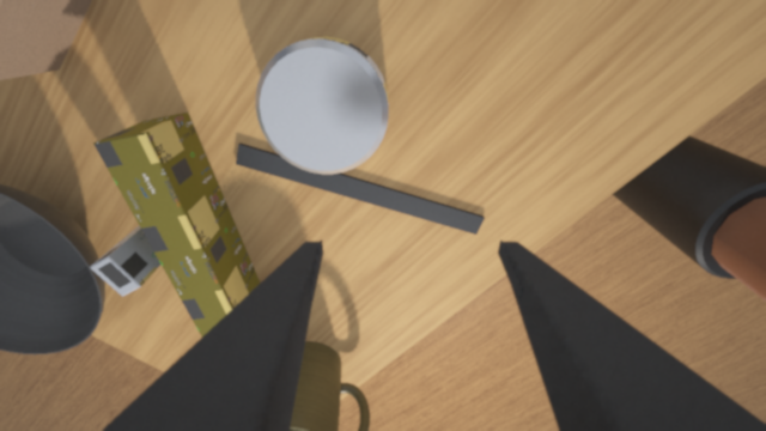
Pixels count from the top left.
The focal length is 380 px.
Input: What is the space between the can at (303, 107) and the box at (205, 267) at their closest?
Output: Roughly 2.3 in
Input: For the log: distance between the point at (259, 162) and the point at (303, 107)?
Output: Roughly 2.8 in
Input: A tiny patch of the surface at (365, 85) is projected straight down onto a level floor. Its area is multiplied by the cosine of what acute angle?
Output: Roughly 0°
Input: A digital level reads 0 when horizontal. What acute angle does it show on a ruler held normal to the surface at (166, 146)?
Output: Roughly 0°
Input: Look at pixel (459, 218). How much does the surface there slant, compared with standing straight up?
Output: Roughly 89°
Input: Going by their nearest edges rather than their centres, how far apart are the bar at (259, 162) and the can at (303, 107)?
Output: Roughly 0.3 in
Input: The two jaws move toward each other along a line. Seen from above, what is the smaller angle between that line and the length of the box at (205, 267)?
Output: Roughly 79°
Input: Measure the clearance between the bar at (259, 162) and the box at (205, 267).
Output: Roughly 0.8 in
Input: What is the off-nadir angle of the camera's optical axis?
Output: Roughly 28°
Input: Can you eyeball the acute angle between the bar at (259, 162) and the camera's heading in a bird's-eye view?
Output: Roughly 74°
